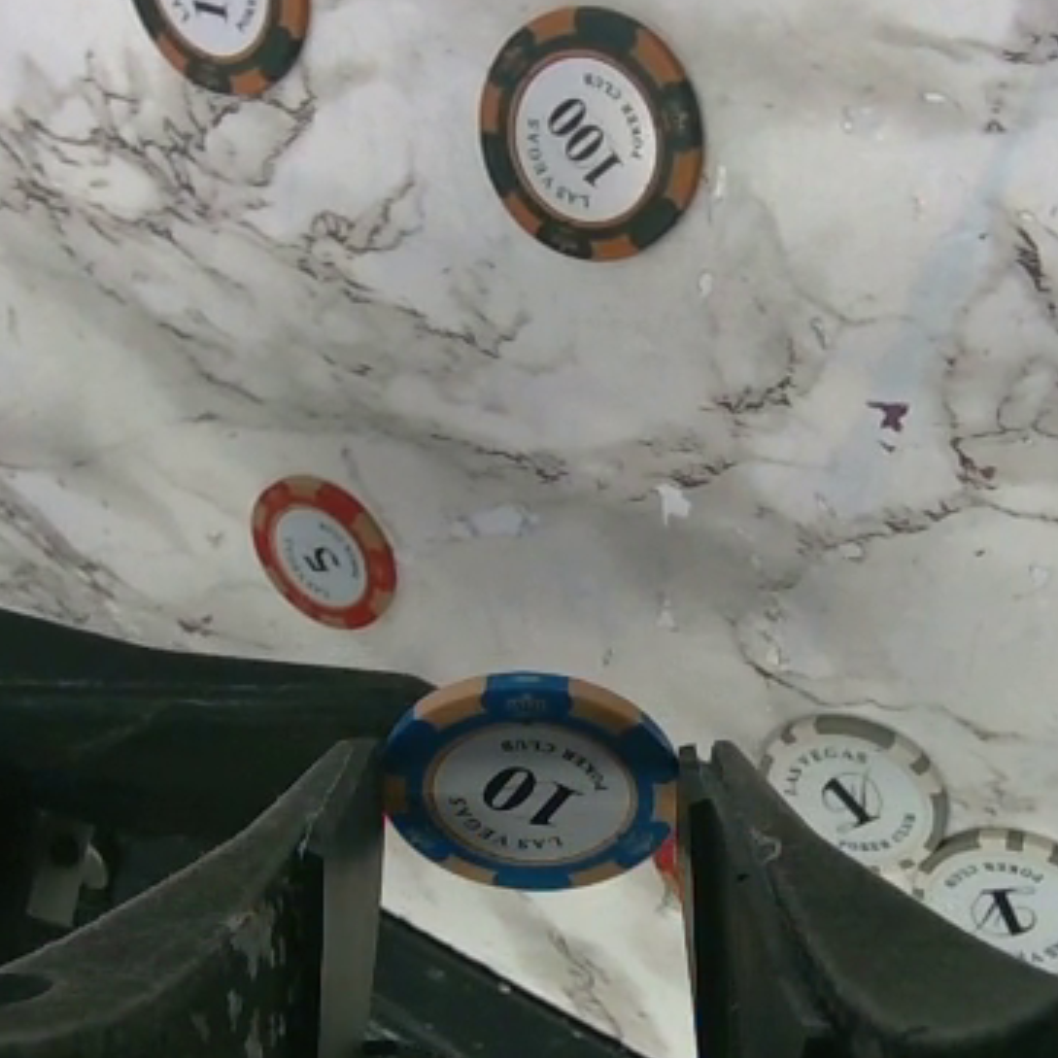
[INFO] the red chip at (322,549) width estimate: 0.04 m
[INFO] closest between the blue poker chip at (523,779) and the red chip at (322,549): the blue poker chip
